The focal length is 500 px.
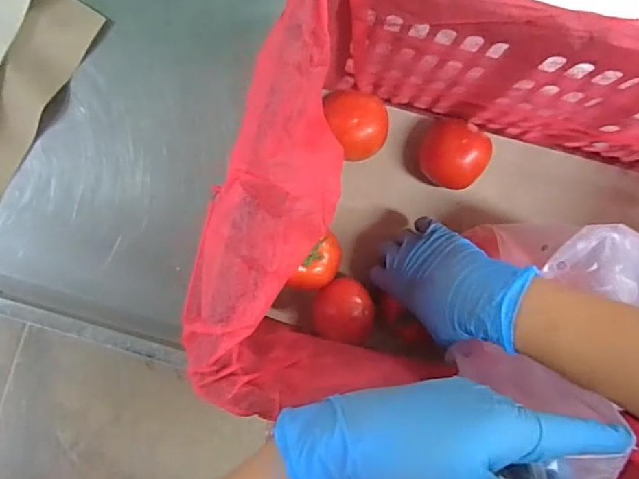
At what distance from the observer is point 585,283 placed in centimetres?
36.8

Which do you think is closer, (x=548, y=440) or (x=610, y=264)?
(x=548, y=440)

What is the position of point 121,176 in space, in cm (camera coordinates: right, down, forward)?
(-21.5, -6.9, 52.2)

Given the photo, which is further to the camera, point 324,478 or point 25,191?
point 25,191

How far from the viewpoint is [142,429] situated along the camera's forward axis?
1.299 m

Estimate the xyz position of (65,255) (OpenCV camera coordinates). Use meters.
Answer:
(-0.272, 0.016, 0.515)

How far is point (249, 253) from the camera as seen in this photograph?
294 millimetres

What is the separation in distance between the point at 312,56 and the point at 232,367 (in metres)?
0.197

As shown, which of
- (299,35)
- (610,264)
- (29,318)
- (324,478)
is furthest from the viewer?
(29,318)

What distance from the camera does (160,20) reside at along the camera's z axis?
1.702 feet

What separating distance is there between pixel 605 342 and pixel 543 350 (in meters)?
0.036

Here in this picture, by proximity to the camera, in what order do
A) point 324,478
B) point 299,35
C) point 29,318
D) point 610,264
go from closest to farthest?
point 324,478 < point 299,35 < point 610,264 < point 29,318

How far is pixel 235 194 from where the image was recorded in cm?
29.4

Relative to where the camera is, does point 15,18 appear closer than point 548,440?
No

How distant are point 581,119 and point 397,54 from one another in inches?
6.18

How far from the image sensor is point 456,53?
368 mm

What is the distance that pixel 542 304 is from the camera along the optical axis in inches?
12.88

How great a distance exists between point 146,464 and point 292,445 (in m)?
1.246

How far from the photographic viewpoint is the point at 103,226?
1.698 ft

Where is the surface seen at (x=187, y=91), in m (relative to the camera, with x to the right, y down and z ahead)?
(-0.144, -0.161, 0.521)

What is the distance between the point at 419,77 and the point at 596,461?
29.1cm

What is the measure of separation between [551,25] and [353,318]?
0.271 metres

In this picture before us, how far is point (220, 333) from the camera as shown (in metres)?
0.297
